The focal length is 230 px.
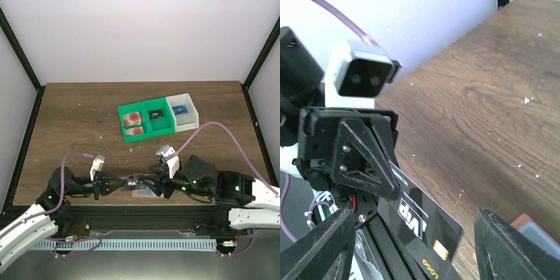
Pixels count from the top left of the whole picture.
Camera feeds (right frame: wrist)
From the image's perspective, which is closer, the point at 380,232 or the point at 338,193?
the point at 380,232

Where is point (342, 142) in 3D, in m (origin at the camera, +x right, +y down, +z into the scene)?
(-0.070, 0.002, 0.202)

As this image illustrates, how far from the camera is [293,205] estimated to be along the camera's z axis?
53.0cm

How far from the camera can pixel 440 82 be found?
631mm

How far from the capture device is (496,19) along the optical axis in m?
0.735

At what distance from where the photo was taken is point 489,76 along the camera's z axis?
1.900 ft

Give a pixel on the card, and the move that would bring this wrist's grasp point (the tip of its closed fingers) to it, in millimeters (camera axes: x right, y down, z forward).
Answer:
[430, 224], offset (9, 23, 59)

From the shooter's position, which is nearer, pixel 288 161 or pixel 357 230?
pixel 288 161

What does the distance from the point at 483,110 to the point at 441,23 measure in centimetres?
40.6

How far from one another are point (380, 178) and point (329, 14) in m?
0.553

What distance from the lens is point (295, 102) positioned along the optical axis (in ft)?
0.834

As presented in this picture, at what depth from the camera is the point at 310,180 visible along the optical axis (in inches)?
15.51

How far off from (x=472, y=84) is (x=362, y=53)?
448mm

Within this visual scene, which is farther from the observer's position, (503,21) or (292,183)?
(503,21)

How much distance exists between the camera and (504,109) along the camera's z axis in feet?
1.639

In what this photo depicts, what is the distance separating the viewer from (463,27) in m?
0.812

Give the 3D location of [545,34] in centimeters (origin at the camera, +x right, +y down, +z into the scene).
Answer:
(33.1, -27.9, 61.0)

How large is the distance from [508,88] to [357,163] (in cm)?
43.7
